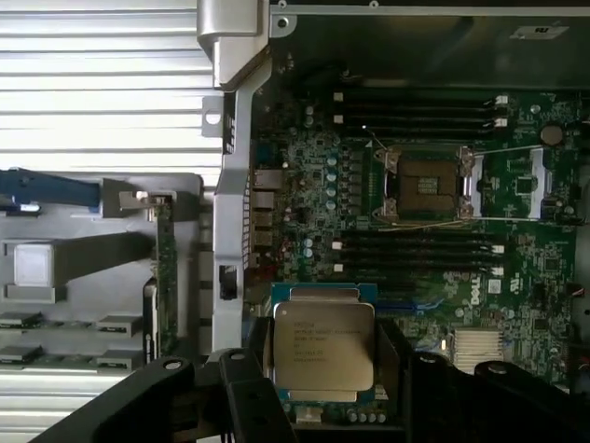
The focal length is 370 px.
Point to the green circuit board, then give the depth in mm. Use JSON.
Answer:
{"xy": [474, 294], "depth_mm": 352}

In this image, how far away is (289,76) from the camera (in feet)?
1.064

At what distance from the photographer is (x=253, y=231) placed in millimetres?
334

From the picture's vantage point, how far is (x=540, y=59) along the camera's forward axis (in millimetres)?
276

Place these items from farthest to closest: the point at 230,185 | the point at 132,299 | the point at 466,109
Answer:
the point at 132,299 > the point at 466,109 > the point at 230,185

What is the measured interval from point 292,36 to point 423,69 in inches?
5.85

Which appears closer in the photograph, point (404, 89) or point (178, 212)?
point (404, 89)

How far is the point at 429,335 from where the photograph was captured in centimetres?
35.4

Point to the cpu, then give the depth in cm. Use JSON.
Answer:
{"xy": [323, 344], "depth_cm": 13.5}

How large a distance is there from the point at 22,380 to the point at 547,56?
569mm

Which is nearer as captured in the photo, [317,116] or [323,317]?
[323,317]

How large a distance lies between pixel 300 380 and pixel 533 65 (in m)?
0.304

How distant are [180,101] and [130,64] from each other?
0.212 feet

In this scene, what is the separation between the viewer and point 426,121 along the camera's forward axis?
0.348m

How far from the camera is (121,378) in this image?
0.372m

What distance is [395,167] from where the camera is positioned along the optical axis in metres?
0.349

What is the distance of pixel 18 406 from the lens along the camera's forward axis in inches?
14.93

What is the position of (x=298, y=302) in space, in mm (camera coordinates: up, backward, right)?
(-30, -137, 1)

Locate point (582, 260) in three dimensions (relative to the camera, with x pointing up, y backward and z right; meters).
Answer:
(-0.038, -0.351, 0.277)
